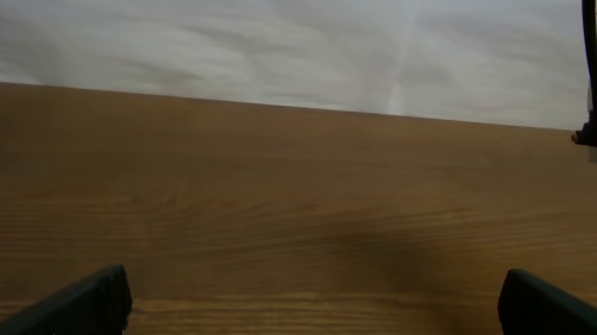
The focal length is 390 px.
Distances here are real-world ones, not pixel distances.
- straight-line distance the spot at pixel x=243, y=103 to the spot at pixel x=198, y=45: 11.4 cm
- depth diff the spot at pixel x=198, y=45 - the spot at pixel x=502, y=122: -13.6 cm
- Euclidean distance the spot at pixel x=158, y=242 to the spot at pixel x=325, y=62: 39.5 cm
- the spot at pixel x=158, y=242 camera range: 34.8 cm
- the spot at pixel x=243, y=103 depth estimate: 63.2 cm
